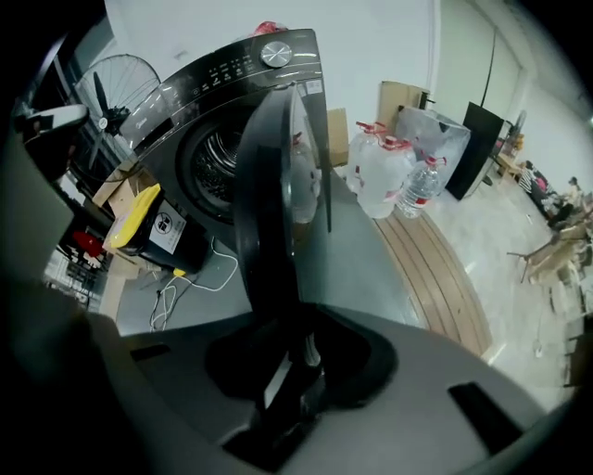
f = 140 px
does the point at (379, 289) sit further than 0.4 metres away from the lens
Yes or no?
yes

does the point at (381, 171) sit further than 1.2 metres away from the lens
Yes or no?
no

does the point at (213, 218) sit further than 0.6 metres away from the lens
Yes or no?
no

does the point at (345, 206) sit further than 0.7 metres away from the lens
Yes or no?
yes

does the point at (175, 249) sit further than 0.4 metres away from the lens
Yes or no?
yes

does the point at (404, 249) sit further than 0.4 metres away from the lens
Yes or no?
yes

